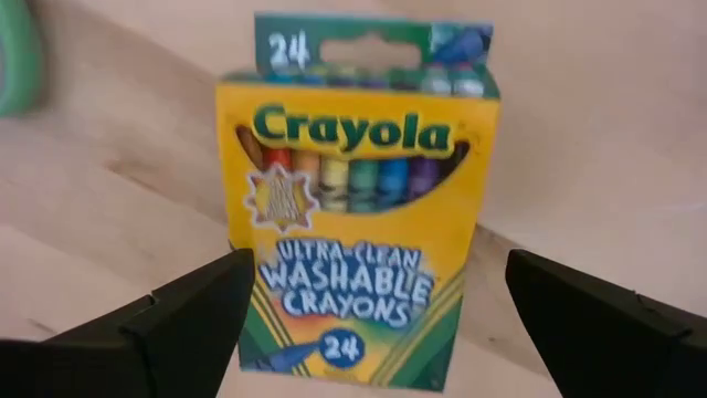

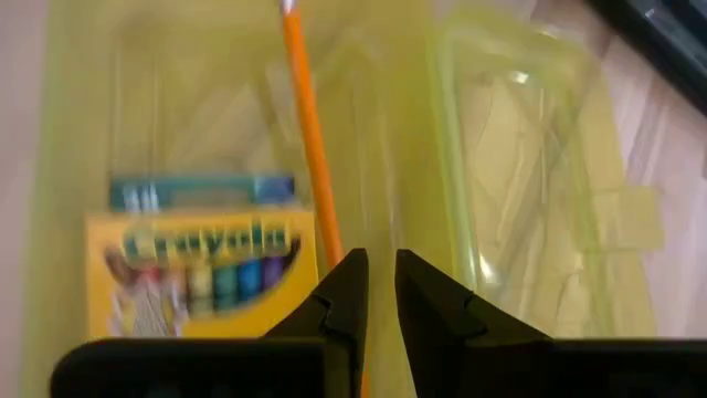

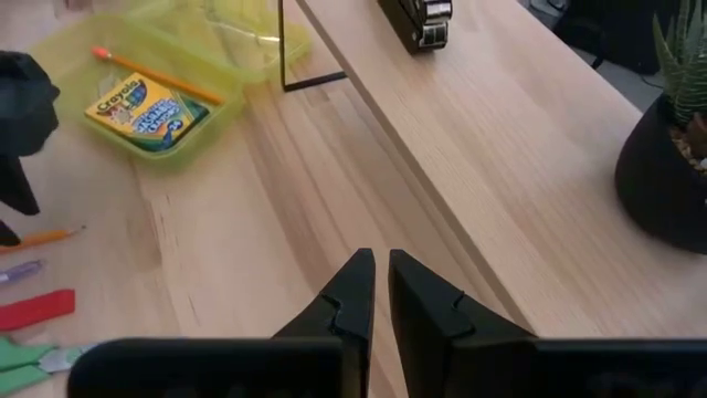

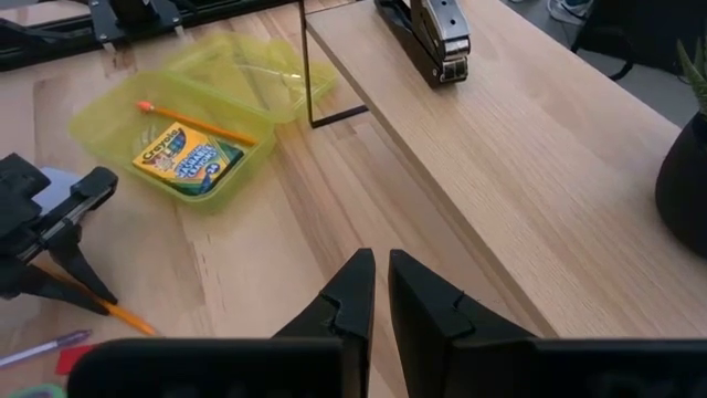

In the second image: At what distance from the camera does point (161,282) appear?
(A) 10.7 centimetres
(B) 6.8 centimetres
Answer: (A)
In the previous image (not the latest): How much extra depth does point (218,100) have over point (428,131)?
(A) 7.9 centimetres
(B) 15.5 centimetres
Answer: (B)
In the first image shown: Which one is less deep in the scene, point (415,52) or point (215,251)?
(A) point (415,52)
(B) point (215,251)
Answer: (A)
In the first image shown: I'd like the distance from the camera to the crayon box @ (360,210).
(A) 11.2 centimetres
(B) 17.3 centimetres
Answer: (A)
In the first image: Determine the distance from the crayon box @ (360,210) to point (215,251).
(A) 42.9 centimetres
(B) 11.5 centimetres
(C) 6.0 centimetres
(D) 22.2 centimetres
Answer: (C)
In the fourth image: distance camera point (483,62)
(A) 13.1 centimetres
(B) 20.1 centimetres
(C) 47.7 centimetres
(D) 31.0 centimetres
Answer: (D)
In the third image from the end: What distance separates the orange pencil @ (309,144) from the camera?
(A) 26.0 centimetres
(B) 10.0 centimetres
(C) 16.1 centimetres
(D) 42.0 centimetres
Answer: (C)
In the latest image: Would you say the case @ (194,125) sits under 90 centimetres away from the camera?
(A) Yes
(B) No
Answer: (A)
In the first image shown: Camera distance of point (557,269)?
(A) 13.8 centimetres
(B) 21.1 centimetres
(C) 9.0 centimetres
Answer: (C)
